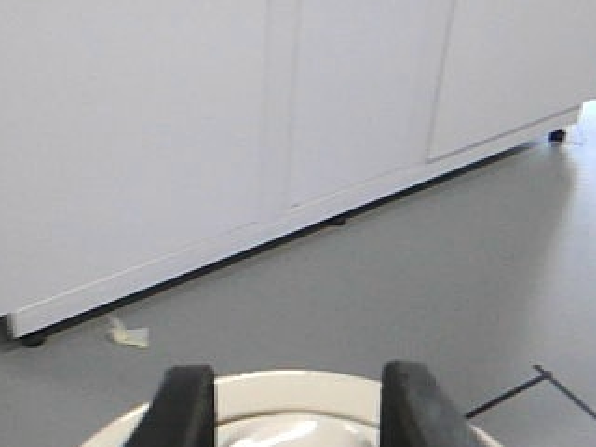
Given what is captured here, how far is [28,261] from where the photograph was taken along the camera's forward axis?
1.42 meters

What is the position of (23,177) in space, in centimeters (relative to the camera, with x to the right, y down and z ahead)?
(-39.6, -6.6, 132.6)

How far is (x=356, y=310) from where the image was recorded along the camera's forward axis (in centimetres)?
161.1

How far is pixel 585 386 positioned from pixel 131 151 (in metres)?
0.81

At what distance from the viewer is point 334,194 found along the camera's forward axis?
174.6 cm

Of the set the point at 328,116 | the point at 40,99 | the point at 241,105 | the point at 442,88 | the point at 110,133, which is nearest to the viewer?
the point at 40,99

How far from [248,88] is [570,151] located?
3.009 ft

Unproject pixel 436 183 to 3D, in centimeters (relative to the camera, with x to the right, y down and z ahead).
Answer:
(29.3, -8.5, 194.7)

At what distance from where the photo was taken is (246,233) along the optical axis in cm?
166.6

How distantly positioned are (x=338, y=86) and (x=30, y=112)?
548 mm

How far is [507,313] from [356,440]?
61.09 inches

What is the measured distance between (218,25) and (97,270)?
451 mm

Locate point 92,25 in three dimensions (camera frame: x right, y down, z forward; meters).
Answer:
(-0.281, -0.271, 1.252)

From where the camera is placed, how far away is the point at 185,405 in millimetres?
115

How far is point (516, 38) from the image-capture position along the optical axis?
180.4cm

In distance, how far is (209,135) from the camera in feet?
4.86

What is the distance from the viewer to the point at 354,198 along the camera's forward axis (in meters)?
1.79

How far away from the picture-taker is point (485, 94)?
1848mm

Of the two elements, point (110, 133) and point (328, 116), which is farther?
point (328, 116)

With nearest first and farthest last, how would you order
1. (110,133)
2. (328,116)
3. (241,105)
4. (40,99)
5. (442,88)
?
1. (40,99)
2. (110,133)
3. (241,105)
4. (328,116)
5. (442,88)

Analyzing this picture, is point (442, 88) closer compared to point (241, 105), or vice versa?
point (241, 105)

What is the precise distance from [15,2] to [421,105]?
2.734ft

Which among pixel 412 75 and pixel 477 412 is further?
pixel 412 75
